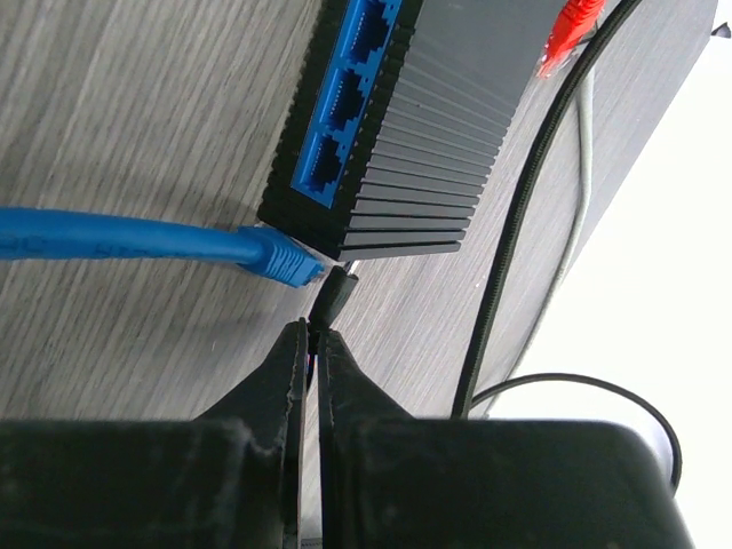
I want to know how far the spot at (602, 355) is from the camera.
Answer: Approximately 0.479 meters.
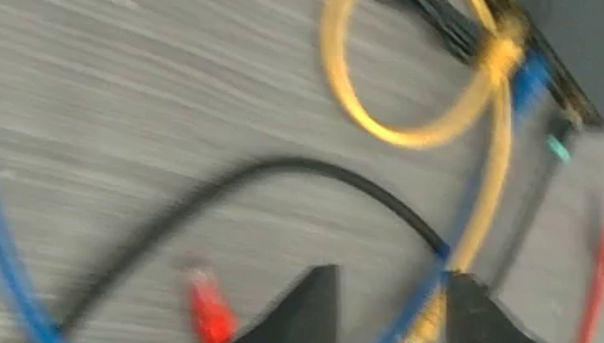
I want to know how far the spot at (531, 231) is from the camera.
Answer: Approximately 0.420 meters.
